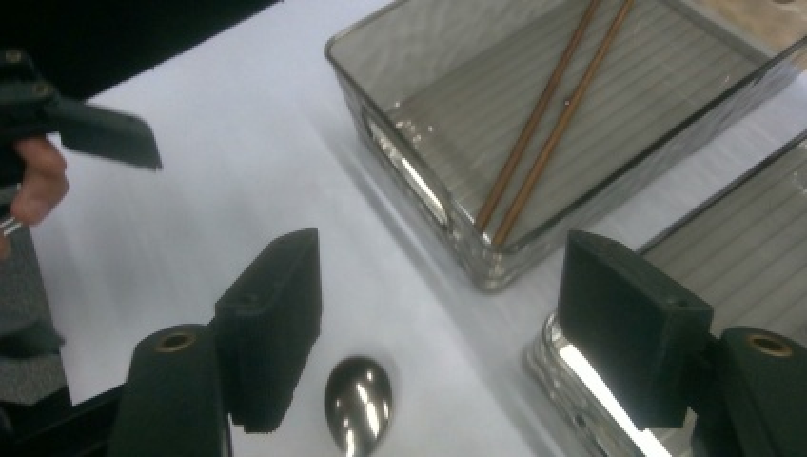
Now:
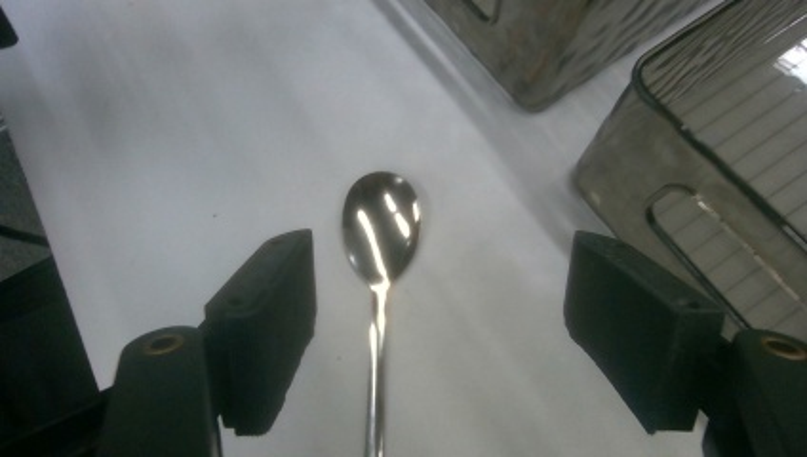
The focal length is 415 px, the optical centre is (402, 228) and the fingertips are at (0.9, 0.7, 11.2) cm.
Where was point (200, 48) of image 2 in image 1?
[211, 227]
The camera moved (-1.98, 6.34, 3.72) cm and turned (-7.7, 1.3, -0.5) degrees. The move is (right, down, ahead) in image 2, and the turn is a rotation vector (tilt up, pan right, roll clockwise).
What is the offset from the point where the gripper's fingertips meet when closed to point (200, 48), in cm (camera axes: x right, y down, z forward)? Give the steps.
Match in image 1: (211, 227)
Lens distortion: small
Without the rotation = (211, 227) rotated by (7.7, -1.3, 0.5) degrees = (198, 169)
Shift in y = 169 - 48 = 121 px
Pixels from centre = 169 - 228 = -59 px
Depth = (focal length * move down - pixels from centre * move ahead) / shift = (415 * 6.34 - (-59) * 3.72) / 121 = (2631.1 - (-219.48)) / 121 = 2850.58 / 121 = 23.6 cm
Right of the camera = (x - centre x) * depth / focal length = (200 - 402) * 23.6 / 415 = -11.5 cm
Down from the camera = (y - centre y) * depth / focal length = (48 - 228) * 23.6 / 415 = -10.2 cm
Offset = (right, down, depth) - fingertips = (-11.5, -10.2, 23.6) - (0.9, 0.7, 11.2) = (-12.4, -10.9, 12.4) cm
If I closed now, would that point be between the fingertips? no
